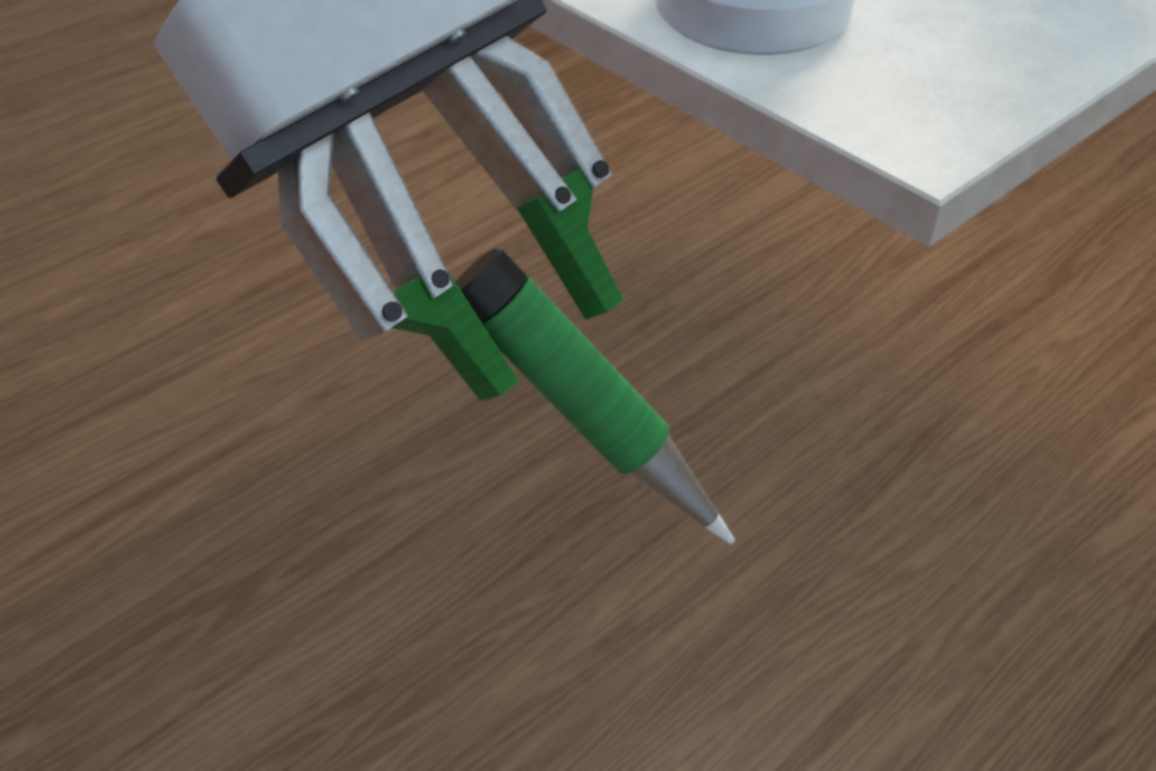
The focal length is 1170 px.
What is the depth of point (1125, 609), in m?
1.354
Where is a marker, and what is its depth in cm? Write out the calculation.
Pixel: (582, 384)
Opposite edges: (469, 266), (730, 544)
Apparent span = √((730 − 469)² + (544 − 266)²) = 381 px
True span ≈ 10.6 cm
Distance = focal length × true span ÷ apparent span = 1170 × 10.6 ÷ 381 = 32.6 cm
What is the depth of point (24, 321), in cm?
170.0
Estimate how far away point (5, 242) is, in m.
1.833
